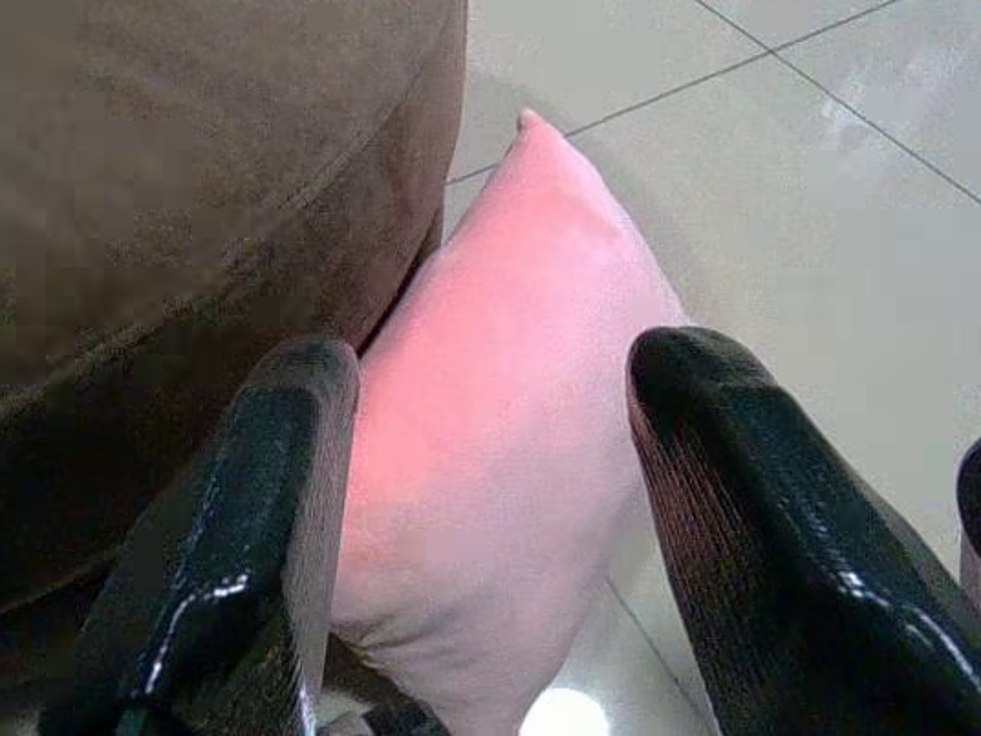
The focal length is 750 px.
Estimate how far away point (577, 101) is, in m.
0.862
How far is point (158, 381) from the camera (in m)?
0.305
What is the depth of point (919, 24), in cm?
91.3
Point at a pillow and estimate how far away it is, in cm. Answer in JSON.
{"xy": [493, 475], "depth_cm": 43.1}
